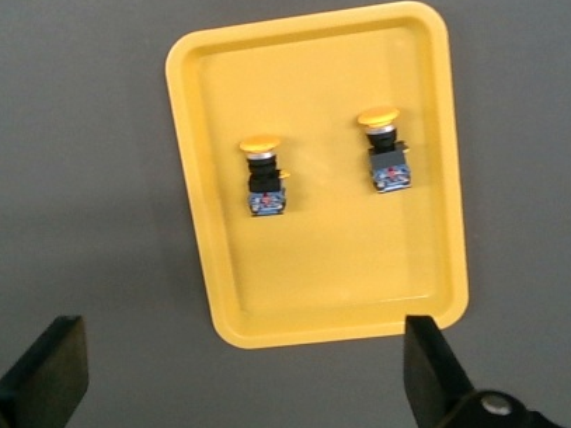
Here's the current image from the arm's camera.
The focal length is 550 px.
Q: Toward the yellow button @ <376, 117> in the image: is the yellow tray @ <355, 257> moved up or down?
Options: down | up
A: up
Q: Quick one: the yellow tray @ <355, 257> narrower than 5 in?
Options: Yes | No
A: No
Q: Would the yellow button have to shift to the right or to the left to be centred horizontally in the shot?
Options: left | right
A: left
